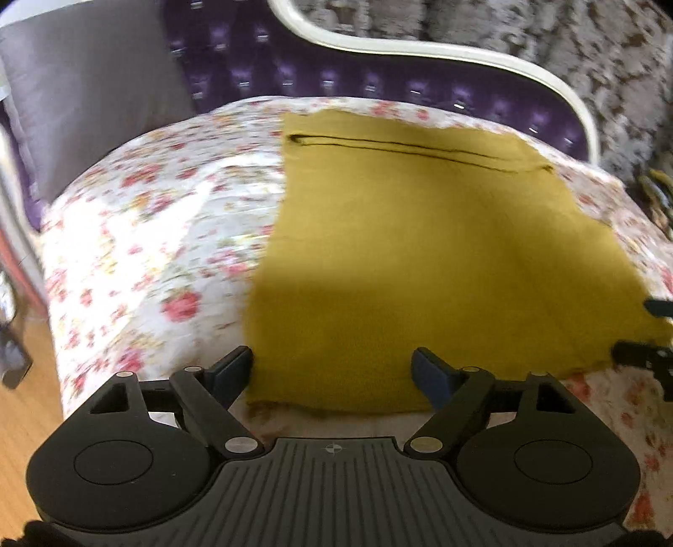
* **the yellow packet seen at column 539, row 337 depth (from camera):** Not in frame
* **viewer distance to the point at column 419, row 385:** 131 mm
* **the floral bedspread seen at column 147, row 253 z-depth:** 274 mm
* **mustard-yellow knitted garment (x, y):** column 420, row 236
